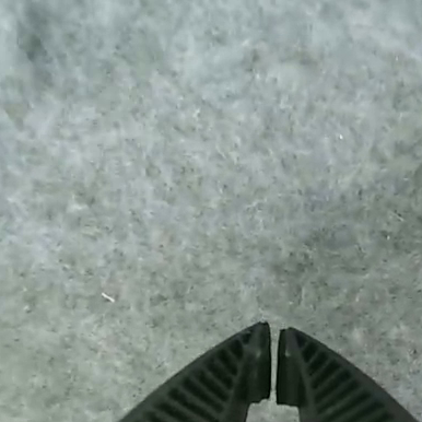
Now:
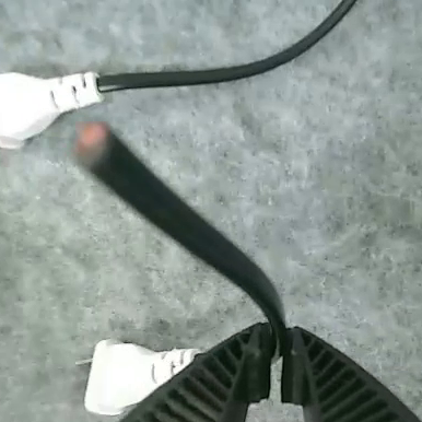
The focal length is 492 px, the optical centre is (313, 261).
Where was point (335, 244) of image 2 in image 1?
[215, 66]
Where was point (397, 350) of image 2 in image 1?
[282, 204]
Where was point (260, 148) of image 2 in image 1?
out of view
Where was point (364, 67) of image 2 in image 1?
out of view
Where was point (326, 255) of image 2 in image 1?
[203, 78]
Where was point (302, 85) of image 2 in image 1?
out of view
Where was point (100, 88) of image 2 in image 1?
out of view
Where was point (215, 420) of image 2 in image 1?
on the gripper
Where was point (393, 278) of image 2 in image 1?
[282, 116]
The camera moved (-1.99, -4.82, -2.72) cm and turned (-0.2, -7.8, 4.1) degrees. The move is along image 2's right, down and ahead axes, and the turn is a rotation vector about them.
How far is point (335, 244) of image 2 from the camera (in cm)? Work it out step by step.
Same point in image 1: (215, 66)
Lens distortion: small
With the camera's turn undone = (215, 66) rotated by (0.2, 7.8, -4.1) degrees = (270, 73)
Disparity in y = 73 − 244 = -171 px
Pixels from centre = 73 − 261 = -188 px
Depth = (focal length × move down − pixels from centre × move ahead) / disparity = (492 × (-4.82) − (-188) × (-2.72)) / (-171) = (-2371.44 − 511.36) / (-171) = -2882.8 / (-171) = 16.9 cm
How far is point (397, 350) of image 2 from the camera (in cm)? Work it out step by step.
Same point in image 1: (282, 204)
Lens distortion: small
With the camera's turn undone = (282, 204) rotated by (0.2, 7.8, -4.1) degrees = (345, 202)
Disparity in y = 202 − 350 = -148 px
Pixels from centre = 202 − 261 = -59 px
Depth = (focal length × move down − pixels from centre × move ahead) / disparity = (492 × (-4.82) − (-59) × (-2.72)) / (-148) = (-2371.44 − 160.48) / (-148) = -2531.92 / (-148) = 17.1 cm
